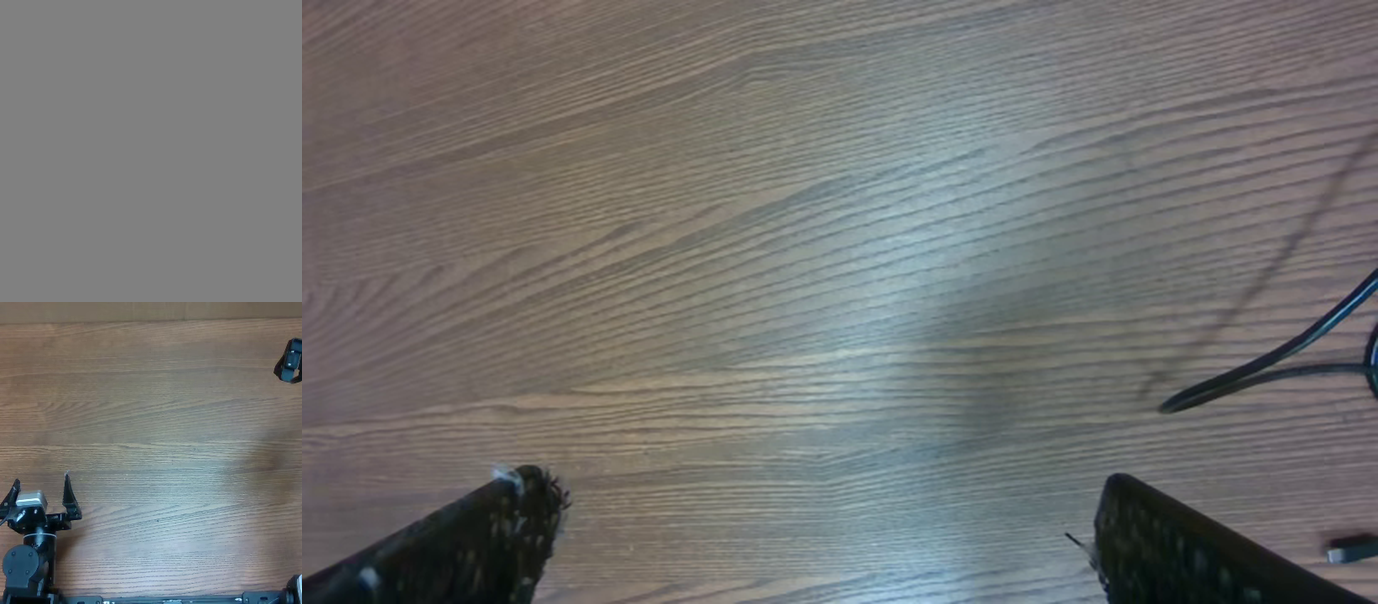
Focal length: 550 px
Does the TCP fall short of the small silvery plug near x=1347, y=550 after 9.6 cm along its heading? Reply YES or NO.
YES

Quick one: lateral offset from the jaws to the small silvery plug near x=1347, y=550?
right by 30.4 cm

Vertical offset of the small silvery plug near x=1347, y=550 w.r.t. gripper axis, tool frame.
down by 19.9 cm

